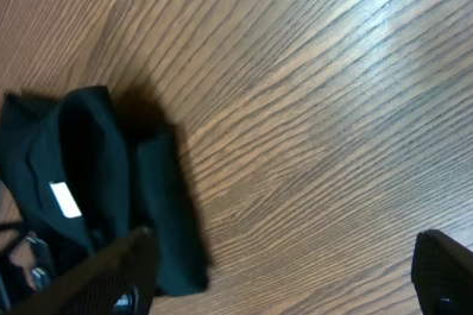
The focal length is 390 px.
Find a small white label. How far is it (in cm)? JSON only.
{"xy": [69, 209], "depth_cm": 30.5}
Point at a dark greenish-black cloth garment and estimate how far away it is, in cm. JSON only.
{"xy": [64, 143], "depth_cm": 30.3}
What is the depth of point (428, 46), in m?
0.221
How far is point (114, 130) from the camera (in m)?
0.294
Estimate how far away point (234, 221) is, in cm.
32.9
